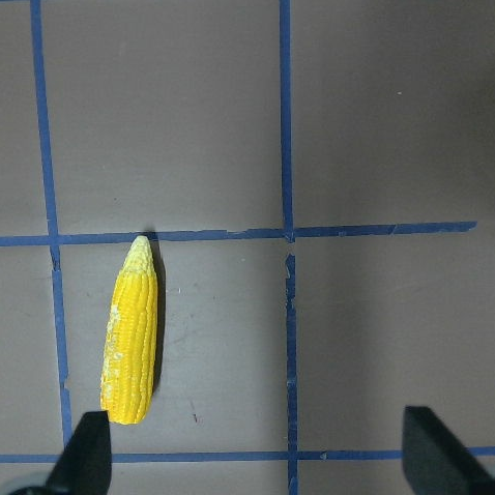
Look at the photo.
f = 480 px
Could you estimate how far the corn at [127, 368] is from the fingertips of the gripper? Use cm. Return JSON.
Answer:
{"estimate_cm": 31.5}
